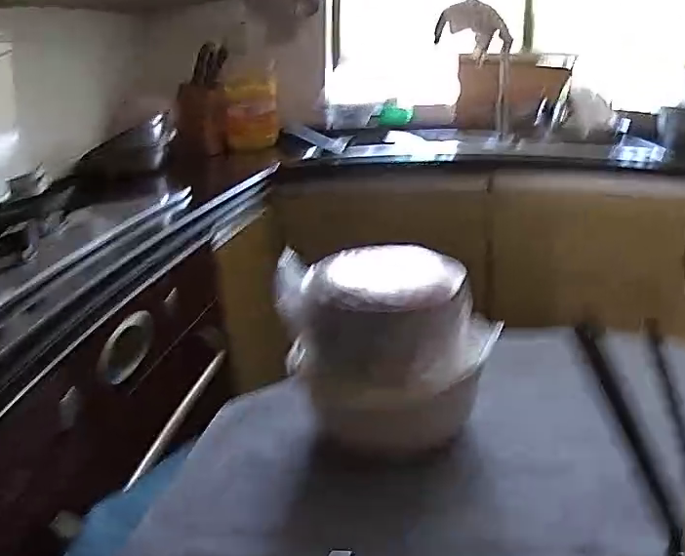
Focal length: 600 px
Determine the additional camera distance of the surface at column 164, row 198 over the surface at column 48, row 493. 17.6 in
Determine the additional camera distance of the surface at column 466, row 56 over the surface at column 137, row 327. 37.0 in
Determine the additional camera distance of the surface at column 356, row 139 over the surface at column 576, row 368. 34.4 in
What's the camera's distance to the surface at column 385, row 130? 64.6 in
